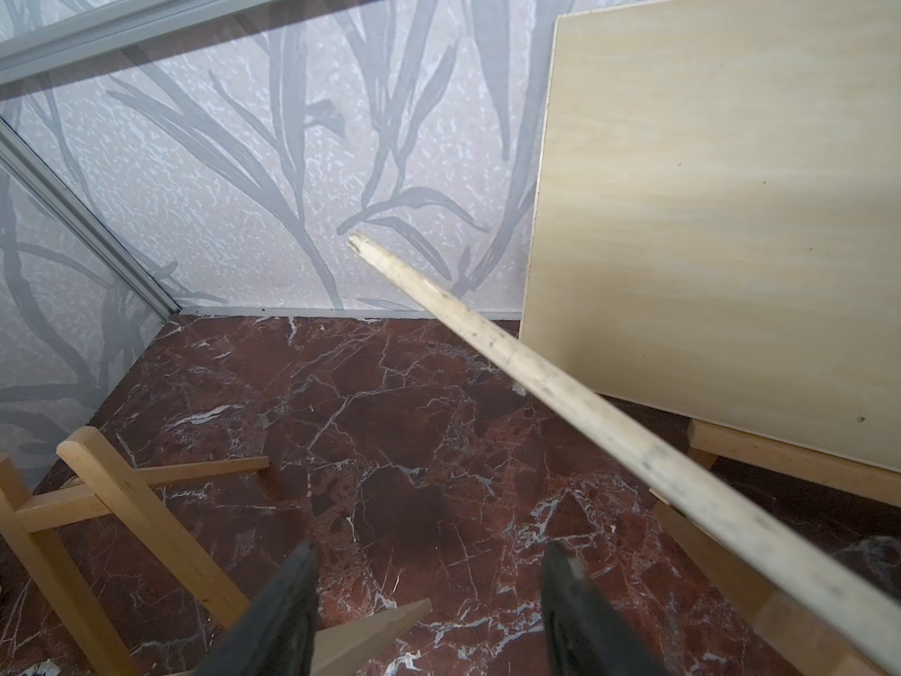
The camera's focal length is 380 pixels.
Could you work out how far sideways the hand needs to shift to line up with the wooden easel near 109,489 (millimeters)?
Laterally, the wooden easel near 109,489 lies away from the gripper tips by 196 mm left.

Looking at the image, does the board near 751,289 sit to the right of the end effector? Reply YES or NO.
YES.

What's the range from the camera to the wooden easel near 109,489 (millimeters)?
The distance between the lens and the wooden easel near 109,489 is 233 mm.

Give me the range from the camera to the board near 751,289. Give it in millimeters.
From the look of it, the board near 751,289 is 294 mm from the camera.

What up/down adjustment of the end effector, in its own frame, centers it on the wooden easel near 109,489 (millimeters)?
In gripper coordinates, the vertical correction needed to align with the wooden easel near 109,489 is 93 mm down.

